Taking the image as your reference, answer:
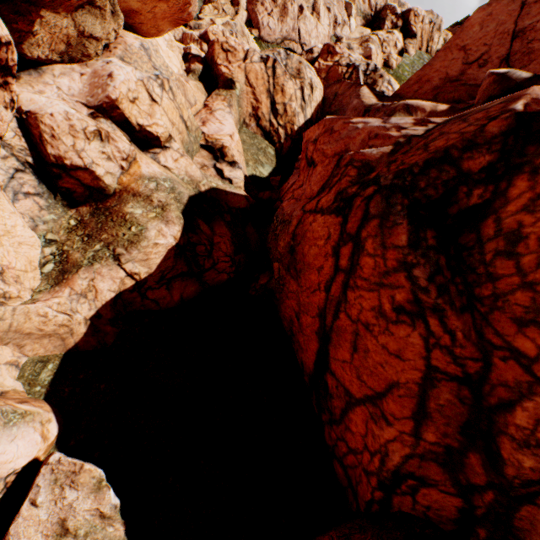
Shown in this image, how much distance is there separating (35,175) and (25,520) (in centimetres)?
1251

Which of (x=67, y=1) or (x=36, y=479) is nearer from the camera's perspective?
(x=36, y=479)

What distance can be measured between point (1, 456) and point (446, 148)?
47.5 ft

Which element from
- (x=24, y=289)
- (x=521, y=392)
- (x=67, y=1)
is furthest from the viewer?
(x=67, y=1)

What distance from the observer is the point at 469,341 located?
5.99 metres

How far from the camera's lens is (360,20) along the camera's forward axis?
5044 cm

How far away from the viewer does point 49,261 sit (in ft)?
38.2

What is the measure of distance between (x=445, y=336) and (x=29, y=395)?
1256 cm

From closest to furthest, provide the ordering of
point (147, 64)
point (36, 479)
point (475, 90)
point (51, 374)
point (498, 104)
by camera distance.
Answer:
point (36, 479), point (498, 104), point (51, 374), point (147, 64), point (475, 90)

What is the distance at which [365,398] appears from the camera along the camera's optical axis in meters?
8.15

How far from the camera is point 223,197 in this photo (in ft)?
56.2

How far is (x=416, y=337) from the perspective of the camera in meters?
6.84

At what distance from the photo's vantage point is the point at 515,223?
6164 mm

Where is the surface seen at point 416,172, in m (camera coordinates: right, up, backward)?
(4.20, 2.80, -7.75)

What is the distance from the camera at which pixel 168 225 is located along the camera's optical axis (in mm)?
13055

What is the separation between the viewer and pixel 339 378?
9.17 metres

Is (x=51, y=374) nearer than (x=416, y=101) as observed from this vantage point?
Yes

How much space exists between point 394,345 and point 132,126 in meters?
15.2

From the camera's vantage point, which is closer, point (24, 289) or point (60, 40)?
point (24, 289)

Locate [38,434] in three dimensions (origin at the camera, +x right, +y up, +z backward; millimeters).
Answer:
(-6755, -4787, -7875)

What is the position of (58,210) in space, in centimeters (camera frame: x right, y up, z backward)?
(-1012, 285, -1293)

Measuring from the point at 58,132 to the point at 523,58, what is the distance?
3292cm

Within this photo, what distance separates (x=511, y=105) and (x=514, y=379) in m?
6.83
